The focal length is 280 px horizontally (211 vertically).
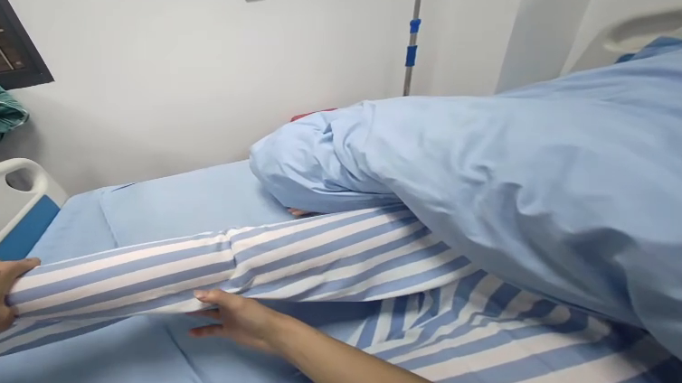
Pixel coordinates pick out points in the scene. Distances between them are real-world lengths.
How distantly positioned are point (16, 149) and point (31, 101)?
0.277 m

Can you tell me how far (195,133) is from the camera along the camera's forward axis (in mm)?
1005

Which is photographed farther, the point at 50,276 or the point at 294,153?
the point at 294,153

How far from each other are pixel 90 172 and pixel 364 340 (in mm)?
1168

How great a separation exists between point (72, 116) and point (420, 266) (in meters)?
1.262

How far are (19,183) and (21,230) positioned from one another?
0.771 m

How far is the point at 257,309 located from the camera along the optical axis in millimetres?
336

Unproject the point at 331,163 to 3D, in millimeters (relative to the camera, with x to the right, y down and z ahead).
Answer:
(-16, -65, 525)

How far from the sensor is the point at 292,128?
0.598 meters

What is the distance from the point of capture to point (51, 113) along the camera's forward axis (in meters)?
0.745

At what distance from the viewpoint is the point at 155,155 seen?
0.972 metres

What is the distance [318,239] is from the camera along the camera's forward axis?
0.411m

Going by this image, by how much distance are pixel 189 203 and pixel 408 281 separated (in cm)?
51.7

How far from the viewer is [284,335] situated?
0.328 metres

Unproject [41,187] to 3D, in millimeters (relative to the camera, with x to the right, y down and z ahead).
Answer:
(-818, 12, 564)

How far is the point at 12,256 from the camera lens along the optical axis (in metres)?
0.424

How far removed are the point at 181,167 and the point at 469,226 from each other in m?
1.002

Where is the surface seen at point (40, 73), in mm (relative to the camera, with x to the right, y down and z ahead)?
(-1103, -582, 670)

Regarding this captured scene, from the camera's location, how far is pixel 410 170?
411mm
